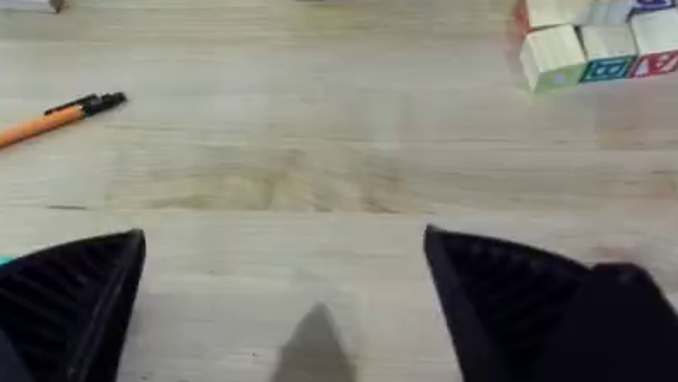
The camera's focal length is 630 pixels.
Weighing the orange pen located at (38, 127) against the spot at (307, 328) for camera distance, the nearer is the spot at (307, 328).
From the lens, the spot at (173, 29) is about 48.7 centimetres away.
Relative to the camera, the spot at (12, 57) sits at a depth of 49.3 centimetres.
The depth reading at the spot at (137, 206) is 43.6 centimetres.
